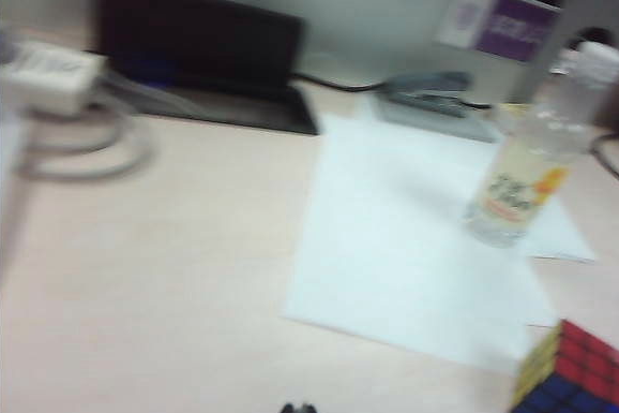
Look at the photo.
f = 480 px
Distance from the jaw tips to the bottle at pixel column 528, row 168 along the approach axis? 35.2 cm
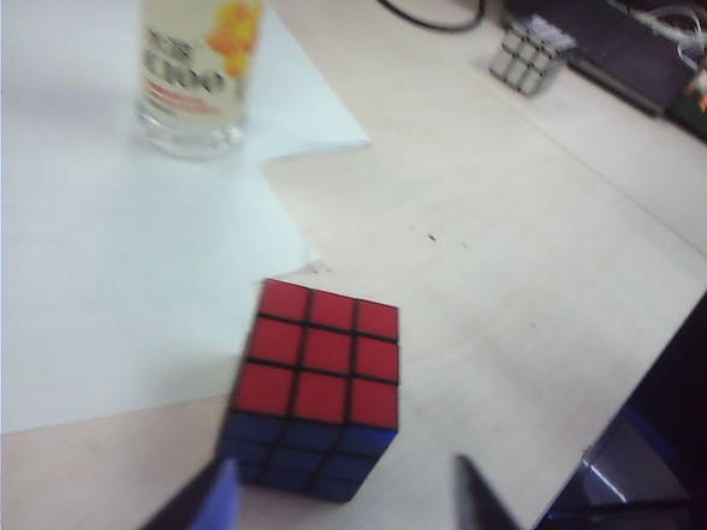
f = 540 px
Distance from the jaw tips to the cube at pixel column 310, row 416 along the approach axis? 6.5 cm
